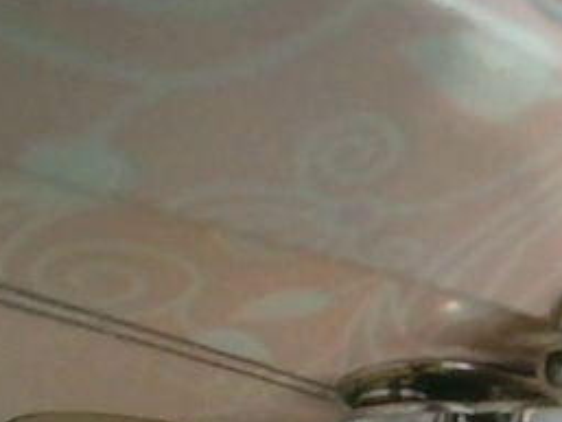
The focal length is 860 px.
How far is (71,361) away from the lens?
0.067 m

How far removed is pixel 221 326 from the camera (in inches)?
2.48

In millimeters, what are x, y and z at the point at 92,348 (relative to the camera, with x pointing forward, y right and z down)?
(66, -14, 10)

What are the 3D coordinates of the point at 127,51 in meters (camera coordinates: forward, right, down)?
(0.041, -0.007, -0.007)

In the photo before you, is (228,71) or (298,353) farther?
(298,353)

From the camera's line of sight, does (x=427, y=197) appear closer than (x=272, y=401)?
Yes

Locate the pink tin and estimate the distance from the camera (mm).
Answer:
[252,130], 45 mm

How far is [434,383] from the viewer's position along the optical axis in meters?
0.070

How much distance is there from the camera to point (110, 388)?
72mm

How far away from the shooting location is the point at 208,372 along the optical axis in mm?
70

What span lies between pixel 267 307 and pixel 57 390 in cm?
2.2

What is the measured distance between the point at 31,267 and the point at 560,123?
0.033 metres

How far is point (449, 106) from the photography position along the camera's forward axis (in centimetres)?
4.3

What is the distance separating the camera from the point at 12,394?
72 mm

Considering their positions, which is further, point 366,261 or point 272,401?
point 272,401

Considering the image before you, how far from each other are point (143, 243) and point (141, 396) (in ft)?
0.080

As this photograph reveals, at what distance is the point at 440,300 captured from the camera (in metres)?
0.059
